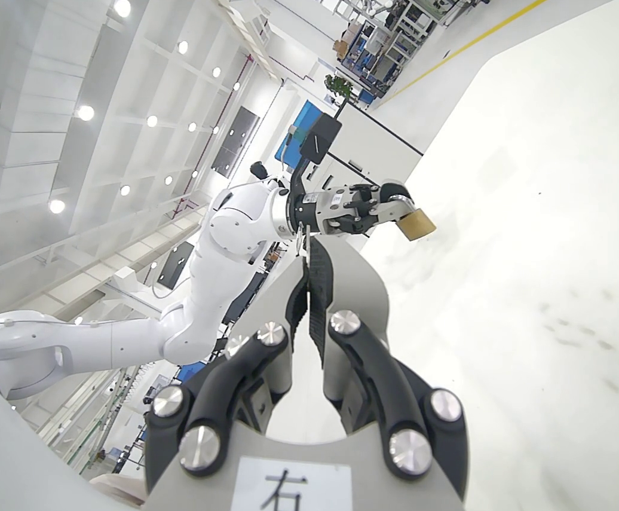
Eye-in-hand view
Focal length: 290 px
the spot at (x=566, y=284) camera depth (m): 0.20
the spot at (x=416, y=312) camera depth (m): 0.35
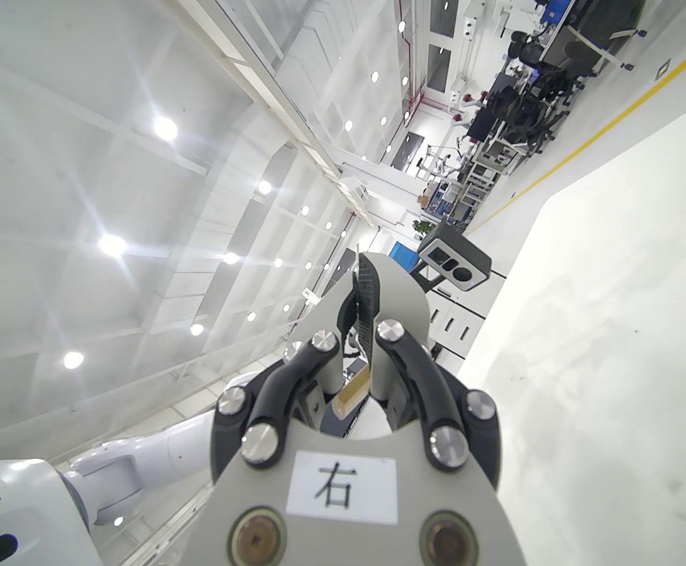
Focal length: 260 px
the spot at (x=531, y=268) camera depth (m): 0.45
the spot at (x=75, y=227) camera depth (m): 2.23
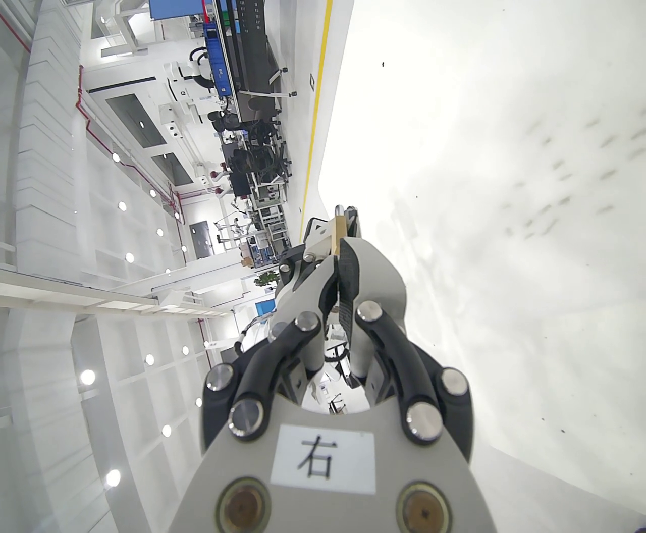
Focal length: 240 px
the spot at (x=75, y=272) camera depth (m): 2.85
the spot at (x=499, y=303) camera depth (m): 0.23
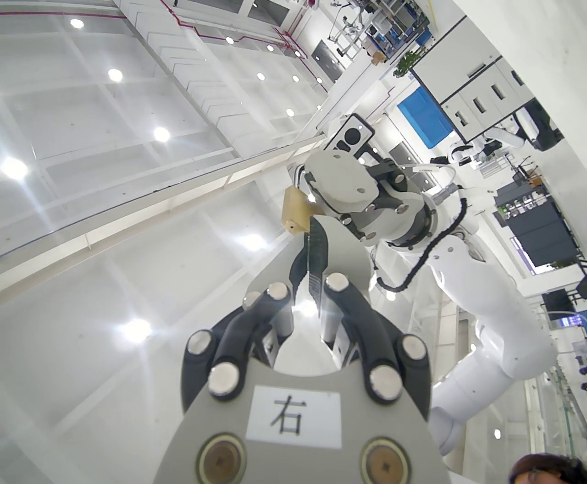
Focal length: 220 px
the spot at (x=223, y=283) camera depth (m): 3.15
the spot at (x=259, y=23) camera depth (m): 5.09
